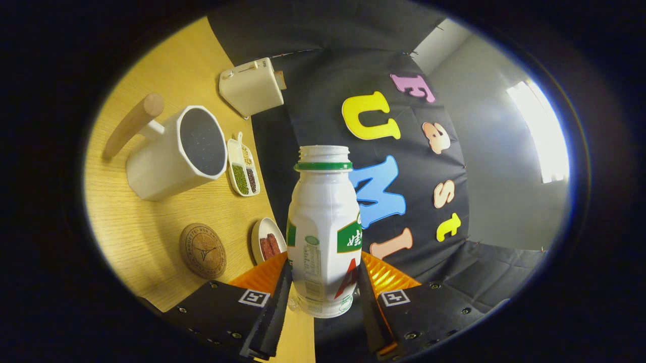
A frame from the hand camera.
Of the two, the cream-coloured box seen at column 251, row 86 and the round cork coaster seen at column 203, row 251, which is closest to the camera? Reply in plain English.
=> Should be the round cork coaster.
How far away from the viewer does the spot at column 365, row 139 sit in cm? Reply in plain English.
=> Depth: 79.7 centimeters.
Compared with the juice bottle seen at column 323, row 226, is the spot at column 284, row 259 farther from the camera? Reply YES or NO.
=> YES
The juice bottle seen at column 323, row 226 from the spot at column 284, row 259, distance in cm? Reply in plain English.
=> That's roughly 5.9 centimeters.
Compare the spot at column 301, row 190 with the spot at column 458, row 235: which one is closer to the camera? Reply in plain English.
=> Closer: the spot at column 301, row 190
Give me the range from the camera to the spot at column 245, row 261. Answer in cm. Reply in plain English.
=> Close to 27.8 centimeters.
Please determine whether the spot at column 202, row 117 is closer to the camera than the spot at column 461, row 151. Reply YES or NO.
=> YES
